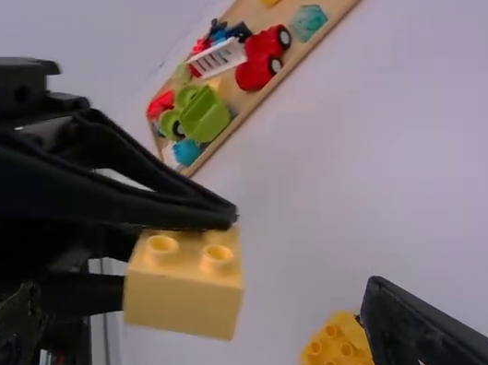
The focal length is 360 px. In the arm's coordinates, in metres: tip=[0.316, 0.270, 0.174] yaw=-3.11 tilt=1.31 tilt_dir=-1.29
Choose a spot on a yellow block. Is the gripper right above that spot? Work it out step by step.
Yellow block: pixel (184, 295)
Where the gripper would land: (204, 300)
Error right in the image: about -0.005 m
Error up in the image: about 0.002 m
Image right, in the arm's axes = (cos(yaw), sin(yaw)) = (cos(-3.11), sin(-3.11)) = (-1.000, -0.032)
Image up, in the arm's axes = (-sin(yaw), cos(yaw)) = (0.032, -1.000)
Move = error right * image right + error up * image up = -0.005 * (-1.000, -0.032) + 0.002 * (0.032, -1.000) = (0.005, -0.002) m
Target = tip + move = (0.316, 0.270) + (0.005, -0.002) = (0.321, 0.268) m
Distance to move = sqrt(0.005^2 + (-0.002)^2) = 0.005 m
Lined up (within 0.02 m)? 0.005 < 0.02, so yes
